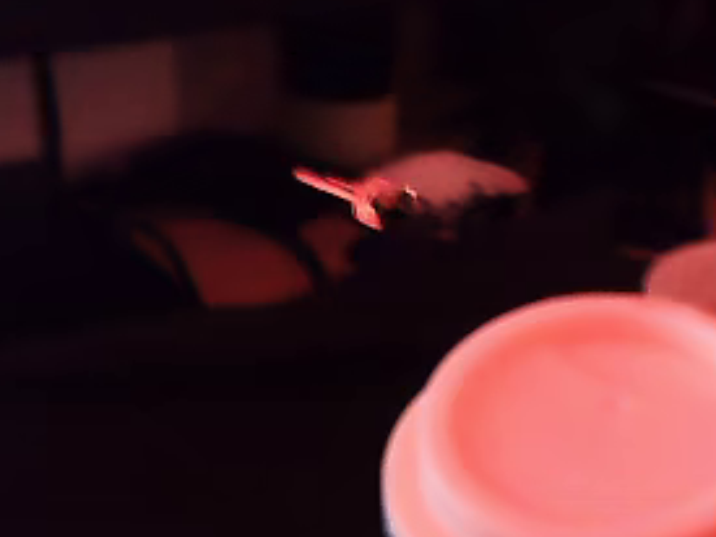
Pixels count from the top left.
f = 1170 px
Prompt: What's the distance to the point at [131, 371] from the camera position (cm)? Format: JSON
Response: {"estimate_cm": 43.5}

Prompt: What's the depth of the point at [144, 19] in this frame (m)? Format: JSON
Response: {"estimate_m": 0.494}

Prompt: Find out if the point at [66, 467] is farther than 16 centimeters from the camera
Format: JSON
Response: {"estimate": true}

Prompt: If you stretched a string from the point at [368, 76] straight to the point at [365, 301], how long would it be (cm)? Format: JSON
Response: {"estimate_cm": 17.9}

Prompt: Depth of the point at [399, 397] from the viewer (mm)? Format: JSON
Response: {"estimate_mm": 435}

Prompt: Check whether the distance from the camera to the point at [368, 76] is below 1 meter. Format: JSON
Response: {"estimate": true}

